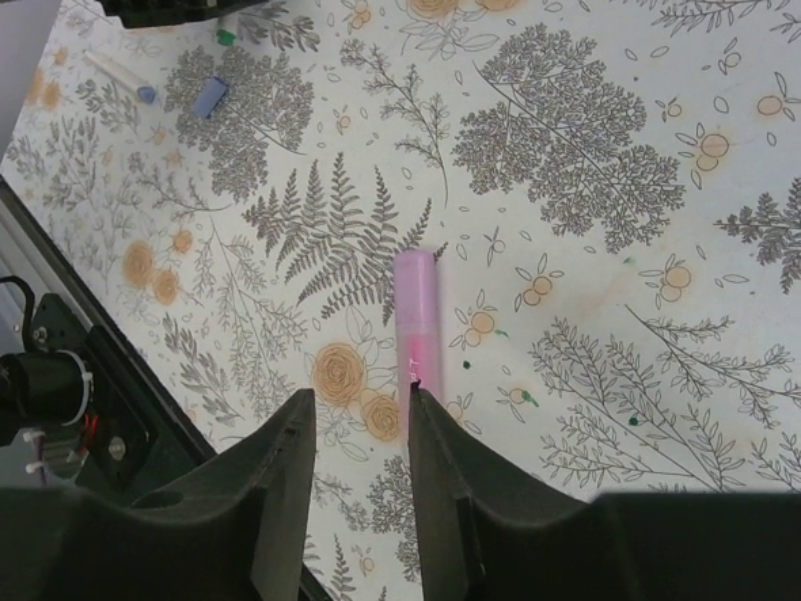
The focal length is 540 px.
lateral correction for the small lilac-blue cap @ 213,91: 11 centimetres to the left
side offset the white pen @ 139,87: 19 centimetres to the left
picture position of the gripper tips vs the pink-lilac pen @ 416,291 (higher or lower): lower
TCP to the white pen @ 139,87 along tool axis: 35 centimetres
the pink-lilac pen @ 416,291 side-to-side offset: 3 centimetres to the right
